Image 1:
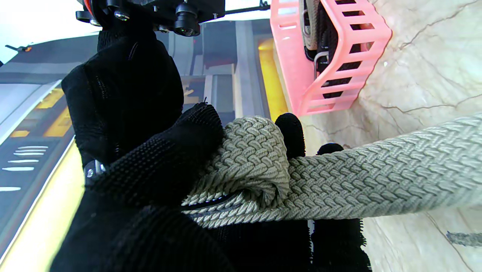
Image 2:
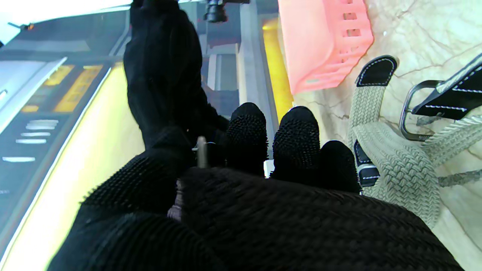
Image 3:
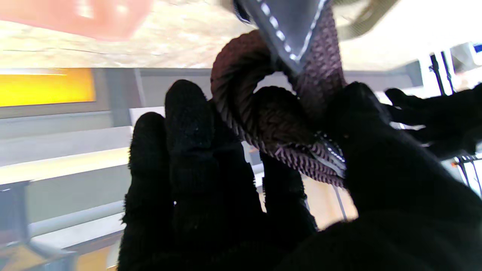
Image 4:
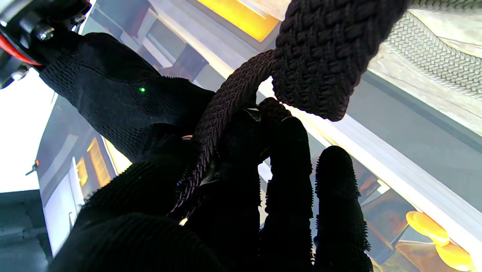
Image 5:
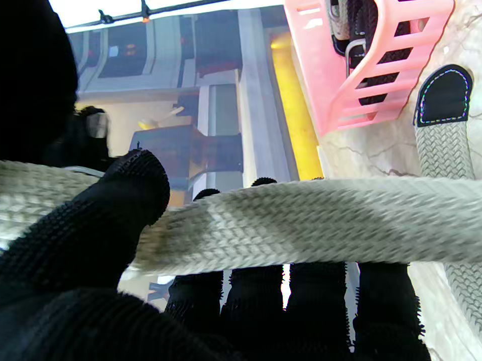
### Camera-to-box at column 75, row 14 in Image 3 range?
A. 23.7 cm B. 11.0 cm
A

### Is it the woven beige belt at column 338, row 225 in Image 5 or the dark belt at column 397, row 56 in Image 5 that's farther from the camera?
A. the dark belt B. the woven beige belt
A

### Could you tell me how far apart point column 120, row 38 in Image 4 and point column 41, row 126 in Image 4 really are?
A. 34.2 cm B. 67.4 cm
B

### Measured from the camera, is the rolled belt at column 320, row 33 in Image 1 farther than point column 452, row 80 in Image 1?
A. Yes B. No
A

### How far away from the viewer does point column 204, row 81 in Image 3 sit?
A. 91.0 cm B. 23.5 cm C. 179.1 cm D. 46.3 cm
D

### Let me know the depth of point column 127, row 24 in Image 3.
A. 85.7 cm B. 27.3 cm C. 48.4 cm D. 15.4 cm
B

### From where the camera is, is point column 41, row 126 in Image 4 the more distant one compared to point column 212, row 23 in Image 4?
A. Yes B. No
A

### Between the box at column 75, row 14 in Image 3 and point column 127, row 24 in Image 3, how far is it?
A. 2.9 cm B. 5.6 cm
B

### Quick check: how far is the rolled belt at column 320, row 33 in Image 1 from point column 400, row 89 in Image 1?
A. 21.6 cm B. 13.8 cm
B

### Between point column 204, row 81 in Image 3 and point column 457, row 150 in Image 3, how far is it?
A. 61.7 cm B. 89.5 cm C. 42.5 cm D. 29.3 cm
C

